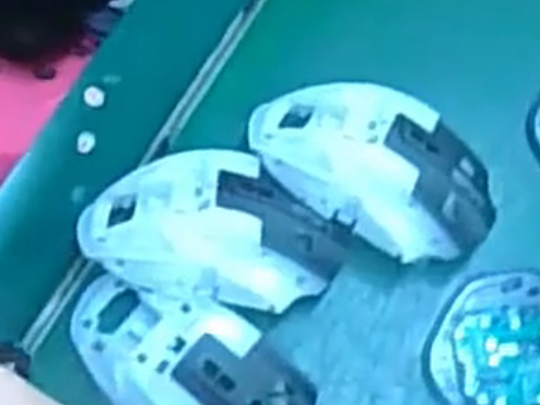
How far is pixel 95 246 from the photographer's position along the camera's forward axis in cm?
50.6

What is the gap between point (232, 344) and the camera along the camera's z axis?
1.631 feet

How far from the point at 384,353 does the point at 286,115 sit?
0.12 metres

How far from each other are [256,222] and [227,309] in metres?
0.04

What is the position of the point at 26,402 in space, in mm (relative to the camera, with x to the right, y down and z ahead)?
(-66, 54, 316)

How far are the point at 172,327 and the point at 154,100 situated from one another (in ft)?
0.40

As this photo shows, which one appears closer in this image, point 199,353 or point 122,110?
point 199,353

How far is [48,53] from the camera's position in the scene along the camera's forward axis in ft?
2.78

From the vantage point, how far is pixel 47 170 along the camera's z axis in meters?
0.55

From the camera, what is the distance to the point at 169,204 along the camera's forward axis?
50.4cm

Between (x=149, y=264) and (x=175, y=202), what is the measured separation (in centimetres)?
3.0

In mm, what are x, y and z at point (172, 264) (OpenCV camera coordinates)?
(-41, 26, 490)

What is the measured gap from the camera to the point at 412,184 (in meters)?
0.51

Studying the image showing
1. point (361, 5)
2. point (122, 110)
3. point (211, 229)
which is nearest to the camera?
point (211, 229)

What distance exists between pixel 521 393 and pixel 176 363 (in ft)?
0.51

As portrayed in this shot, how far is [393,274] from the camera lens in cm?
54.0

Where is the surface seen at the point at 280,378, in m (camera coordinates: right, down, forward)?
(0.005, 0.077, 0.510)

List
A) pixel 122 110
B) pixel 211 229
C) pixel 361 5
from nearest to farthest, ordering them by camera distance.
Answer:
1. pixel 211 229
2. pixel 122 110
3. pixel 361 5

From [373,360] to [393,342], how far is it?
12mm

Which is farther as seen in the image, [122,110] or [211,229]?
[122,110]

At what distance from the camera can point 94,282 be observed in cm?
52.6

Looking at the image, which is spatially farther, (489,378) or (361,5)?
(361,5)

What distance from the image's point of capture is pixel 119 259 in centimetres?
49.8
